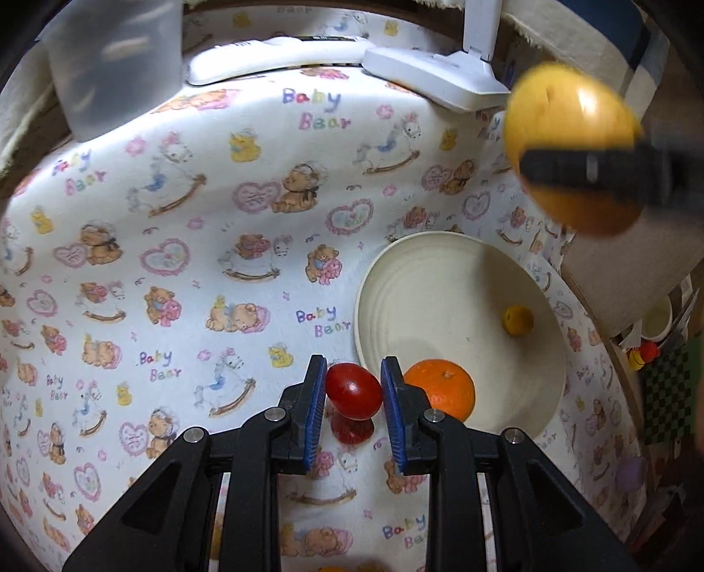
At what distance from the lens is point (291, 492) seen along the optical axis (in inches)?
5.13

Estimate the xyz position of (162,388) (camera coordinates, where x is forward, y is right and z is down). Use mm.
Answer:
(149, -134, 67)

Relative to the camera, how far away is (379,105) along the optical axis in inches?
4.79

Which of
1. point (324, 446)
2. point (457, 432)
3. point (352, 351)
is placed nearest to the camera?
point (457, 432)

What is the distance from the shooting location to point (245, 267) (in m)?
0.185

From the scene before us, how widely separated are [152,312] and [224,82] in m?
0.165

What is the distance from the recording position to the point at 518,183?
0.725 ft

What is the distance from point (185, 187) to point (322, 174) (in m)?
0.078

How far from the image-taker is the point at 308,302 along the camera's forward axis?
0.672 feet

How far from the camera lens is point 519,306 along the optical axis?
0.200 m

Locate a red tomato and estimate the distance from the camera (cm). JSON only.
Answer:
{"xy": [353, 390], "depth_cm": 10.6}

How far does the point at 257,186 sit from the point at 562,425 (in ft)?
1.018

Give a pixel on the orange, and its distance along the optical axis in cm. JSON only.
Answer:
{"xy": [445, 392], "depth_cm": 13.7}

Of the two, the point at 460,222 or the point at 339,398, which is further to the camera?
the point at 460,222

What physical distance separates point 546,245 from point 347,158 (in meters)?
0.341

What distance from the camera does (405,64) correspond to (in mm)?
115

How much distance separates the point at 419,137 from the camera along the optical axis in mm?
147

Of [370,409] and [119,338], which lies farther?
[119,338]

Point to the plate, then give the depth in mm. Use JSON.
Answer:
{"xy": [440, 282], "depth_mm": 225}

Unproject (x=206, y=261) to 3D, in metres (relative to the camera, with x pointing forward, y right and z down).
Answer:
(0.164, -0.098, -0.022)
